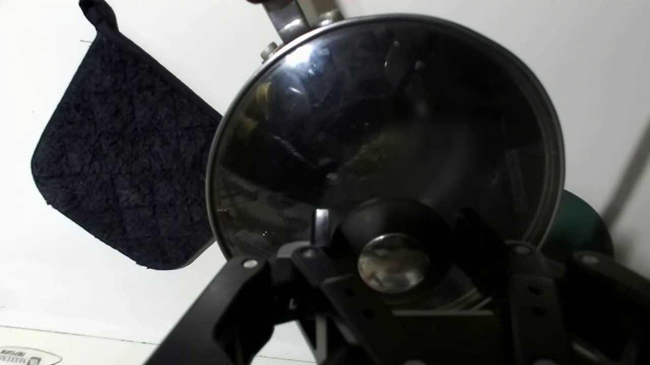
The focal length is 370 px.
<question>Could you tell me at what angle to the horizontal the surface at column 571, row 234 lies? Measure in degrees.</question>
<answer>Approximately 1°</answer>
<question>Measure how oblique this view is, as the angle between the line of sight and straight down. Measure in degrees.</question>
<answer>Approximately 24°</answer>
